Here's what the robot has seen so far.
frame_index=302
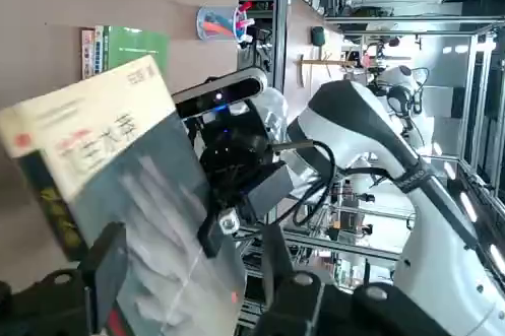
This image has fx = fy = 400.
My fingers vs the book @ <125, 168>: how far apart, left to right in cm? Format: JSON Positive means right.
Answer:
{"right_cm": -5.5}
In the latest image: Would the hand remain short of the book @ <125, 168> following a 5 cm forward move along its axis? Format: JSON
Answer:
{"estimate": true}
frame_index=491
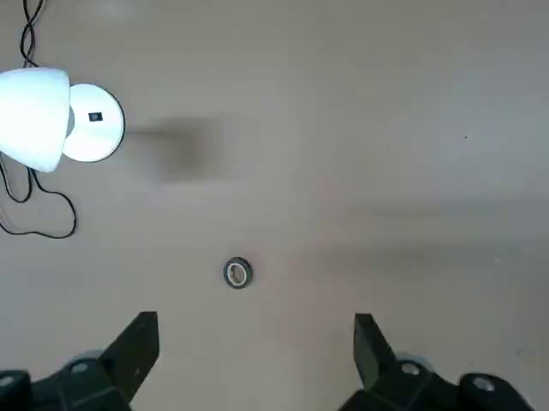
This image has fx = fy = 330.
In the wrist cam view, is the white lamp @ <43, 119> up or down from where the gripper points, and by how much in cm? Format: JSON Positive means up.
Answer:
{"up_cm": 11.8}
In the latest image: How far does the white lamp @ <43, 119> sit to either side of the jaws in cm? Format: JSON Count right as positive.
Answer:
{"right_cm": -22.3}
